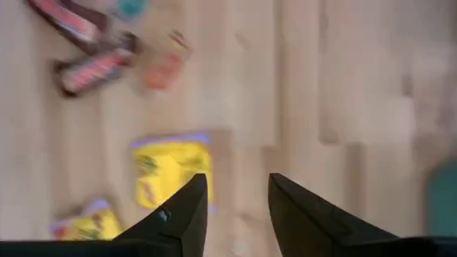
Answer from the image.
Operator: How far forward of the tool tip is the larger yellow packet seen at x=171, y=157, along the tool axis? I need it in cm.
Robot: 14.5 centimeters
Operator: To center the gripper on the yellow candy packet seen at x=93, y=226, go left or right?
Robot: Left
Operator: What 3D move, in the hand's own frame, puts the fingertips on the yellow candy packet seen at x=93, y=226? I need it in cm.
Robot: Left 13.9 centimeters, down 11.5 centimeters, forward 12.1 centimeters
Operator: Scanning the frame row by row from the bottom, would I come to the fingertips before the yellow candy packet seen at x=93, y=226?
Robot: No
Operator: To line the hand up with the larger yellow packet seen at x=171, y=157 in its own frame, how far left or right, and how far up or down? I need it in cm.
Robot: Left 5.9 centimeters, down 5.0 centimeters
